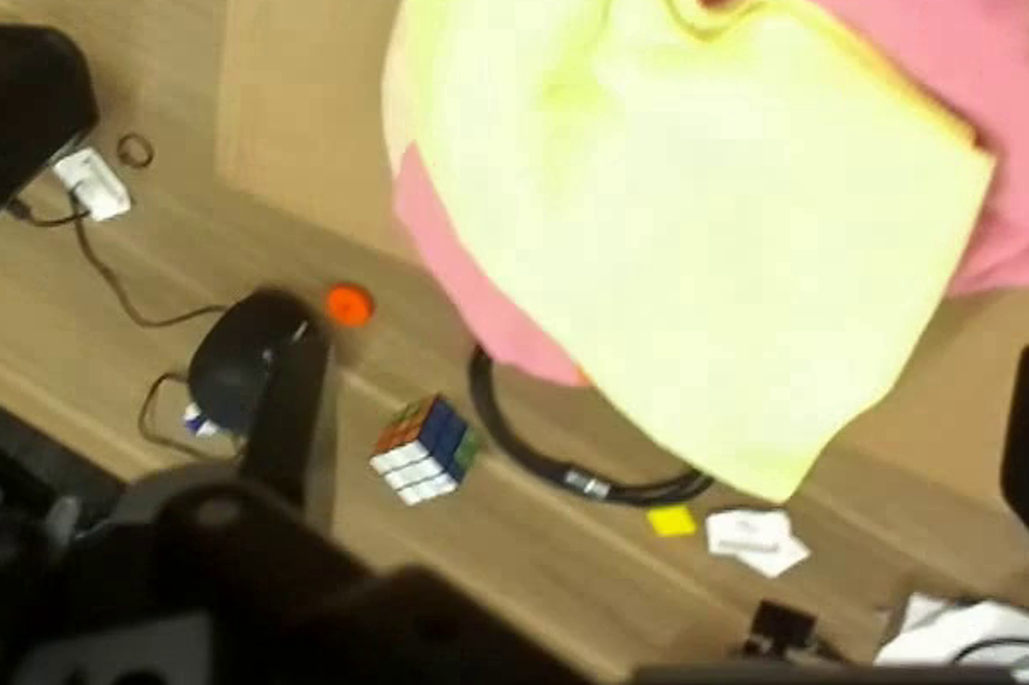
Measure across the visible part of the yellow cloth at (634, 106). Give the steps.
Physical span: about 16.0 cm
Endpoints: (423, 153), (876, 54)
Span in the image = sqrt((876 - 423)^2 + (153 - 54)^2) = 464 px
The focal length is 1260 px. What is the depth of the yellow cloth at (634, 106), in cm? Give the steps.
Distance from the camera = focal length * physical span / span in the image = 1260 * 16.0 / 464 = 43.4 cm
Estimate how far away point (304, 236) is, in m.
1.025
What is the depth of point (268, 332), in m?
1.032
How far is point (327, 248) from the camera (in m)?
1.025
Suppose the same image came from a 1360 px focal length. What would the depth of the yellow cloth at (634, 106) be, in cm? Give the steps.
Distance from the camera = focal length * physical span / span in the image = 1360 * 16.0 / 464 = 46.9 cm
